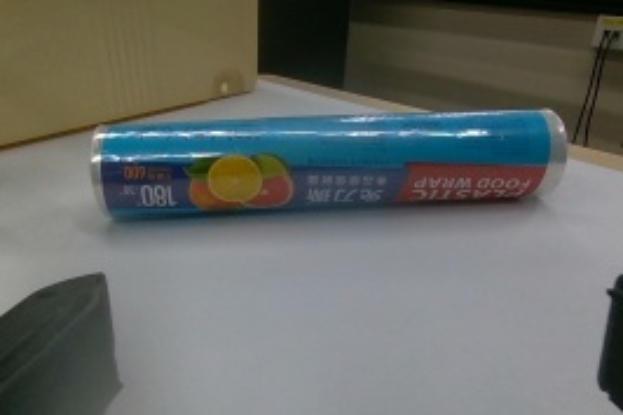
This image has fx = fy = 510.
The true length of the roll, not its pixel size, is 301 mm.
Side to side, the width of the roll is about 59 mm.
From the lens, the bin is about 432 mm away.
